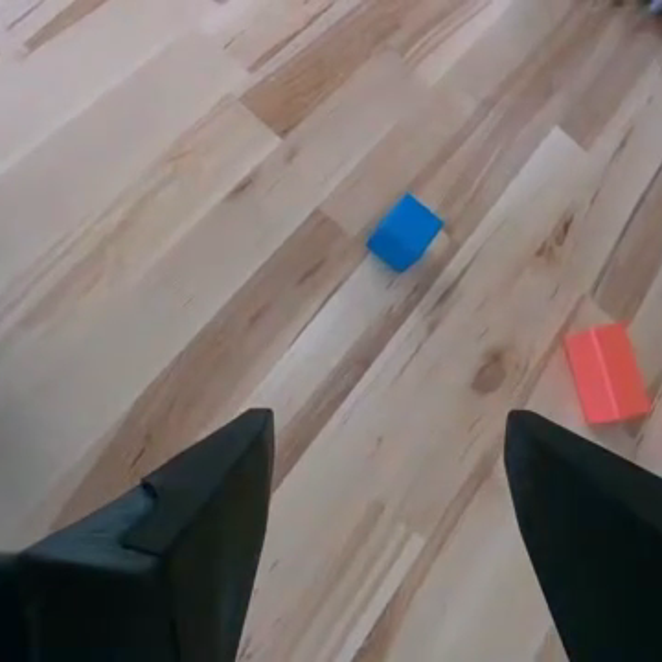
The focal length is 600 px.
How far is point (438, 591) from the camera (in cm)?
34.2
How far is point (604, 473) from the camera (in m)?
0.080
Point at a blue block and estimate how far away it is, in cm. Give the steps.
Position in the image: (405, 232)
Opposite edges: (384, 260), (426, 209)
Size in pixels = √((426 − 384)² + (260 − 209)²) = 66 px
Real size ≈ 4.0 cm
Distance from the camera = focal length × real size ÷ size in pixels = 600 × 4.0 ÷ 66 = 36.4 cm
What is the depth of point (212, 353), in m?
0.333
